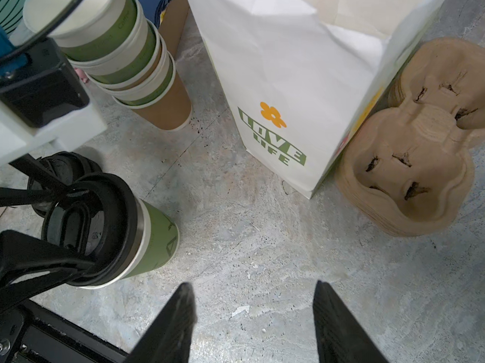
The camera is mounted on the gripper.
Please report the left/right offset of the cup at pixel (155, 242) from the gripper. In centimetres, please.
left 9.9
